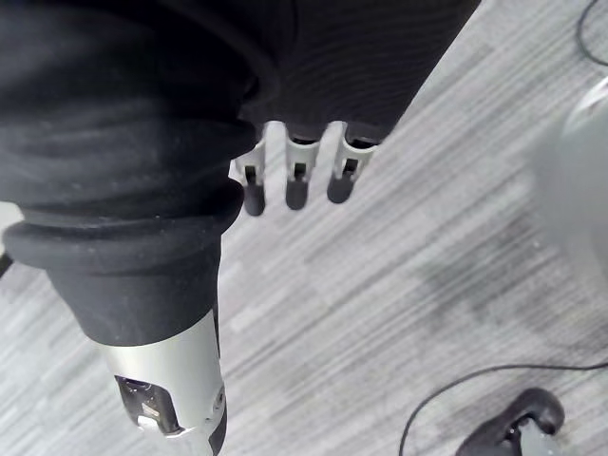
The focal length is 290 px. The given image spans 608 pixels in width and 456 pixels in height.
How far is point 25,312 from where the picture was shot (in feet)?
3.204

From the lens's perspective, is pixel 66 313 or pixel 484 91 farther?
pixel 66 313

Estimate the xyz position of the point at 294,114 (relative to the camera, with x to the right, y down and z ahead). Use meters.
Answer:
(0.000, -0.044, 0.102)

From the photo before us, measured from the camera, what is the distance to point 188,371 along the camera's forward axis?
7.5 cm

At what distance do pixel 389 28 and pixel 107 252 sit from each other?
3.16 inches

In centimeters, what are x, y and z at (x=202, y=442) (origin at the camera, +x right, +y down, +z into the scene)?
(-3.5, 7.8, 10.8)

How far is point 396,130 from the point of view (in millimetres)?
593

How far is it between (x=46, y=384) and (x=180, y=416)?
1187 mm

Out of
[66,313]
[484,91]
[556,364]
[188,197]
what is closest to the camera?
[188,197]

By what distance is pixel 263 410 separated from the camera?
61.5cm

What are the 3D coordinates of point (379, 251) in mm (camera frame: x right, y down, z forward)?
(169, 27, 572)

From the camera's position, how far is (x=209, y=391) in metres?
0.082

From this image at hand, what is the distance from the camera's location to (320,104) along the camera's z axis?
0.095 metres

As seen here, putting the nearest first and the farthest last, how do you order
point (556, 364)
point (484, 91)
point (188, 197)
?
point (188, 197)
point (556, 364)
point (484, 91)

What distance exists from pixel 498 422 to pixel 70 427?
1.091 m

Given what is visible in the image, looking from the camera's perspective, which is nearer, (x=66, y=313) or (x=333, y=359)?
(x=333, y=359)

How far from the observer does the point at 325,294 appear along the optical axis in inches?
23.61

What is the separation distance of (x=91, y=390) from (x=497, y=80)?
1248 mm

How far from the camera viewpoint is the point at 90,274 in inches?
2.38

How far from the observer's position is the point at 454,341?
507 mm

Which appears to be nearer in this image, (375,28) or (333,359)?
(375,28)

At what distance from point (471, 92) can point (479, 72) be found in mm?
42

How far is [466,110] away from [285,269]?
48.3 cm
